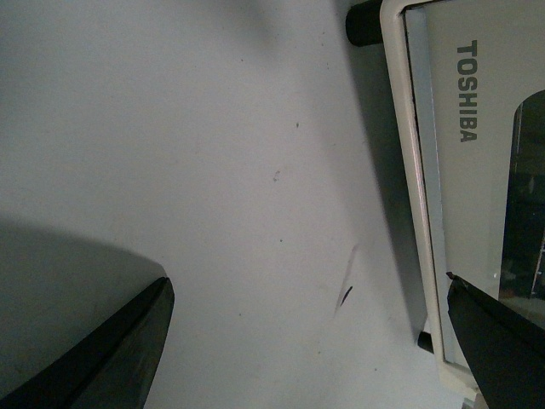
the oven at (472,221) depth:
6.4 inches
the point at (337,38) depth:
5.4 inches
the tabletop at (213,154) depth:
4.0 inches
the point at (530,40) depth:
4.3 inches
the point at (272,123) depth:
4.6 inches
